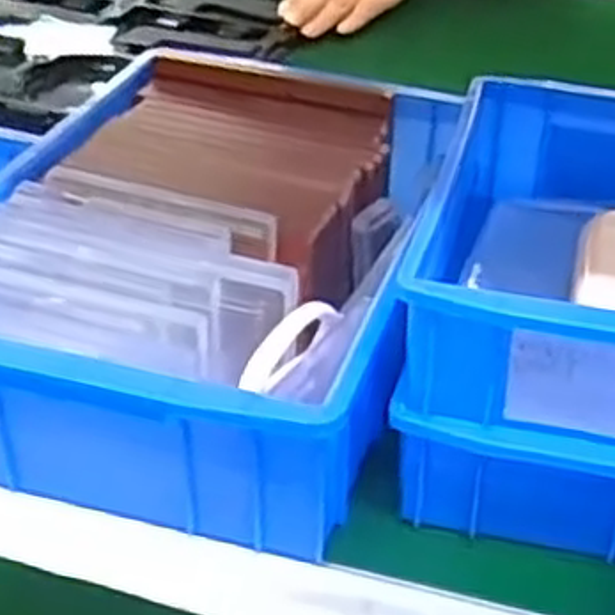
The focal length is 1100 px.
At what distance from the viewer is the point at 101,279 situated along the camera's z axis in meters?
0.462

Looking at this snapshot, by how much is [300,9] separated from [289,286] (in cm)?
46.2

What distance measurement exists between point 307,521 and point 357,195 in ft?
0.633

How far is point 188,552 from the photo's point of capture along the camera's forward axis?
43.4 centimetres

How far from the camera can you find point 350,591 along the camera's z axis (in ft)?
1.363

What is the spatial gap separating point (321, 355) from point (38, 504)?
0.433 ft

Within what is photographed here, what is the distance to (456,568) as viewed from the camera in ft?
1.516

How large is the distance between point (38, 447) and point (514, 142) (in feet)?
0.861

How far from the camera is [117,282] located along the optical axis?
46.0 centimetres

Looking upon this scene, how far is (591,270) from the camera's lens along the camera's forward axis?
44.4cm

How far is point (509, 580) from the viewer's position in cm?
45.2

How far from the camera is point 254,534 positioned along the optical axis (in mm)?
426

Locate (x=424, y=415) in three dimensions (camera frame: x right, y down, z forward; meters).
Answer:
(0.044, 0.041, 0.411)

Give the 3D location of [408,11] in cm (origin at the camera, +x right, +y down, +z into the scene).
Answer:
(8.3, -23.7, 90.9)

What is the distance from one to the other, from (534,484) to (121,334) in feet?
0.568

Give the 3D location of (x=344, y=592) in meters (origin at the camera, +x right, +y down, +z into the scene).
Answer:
(0.014, 0.109, 0.415)

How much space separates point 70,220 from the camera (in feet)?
1.610
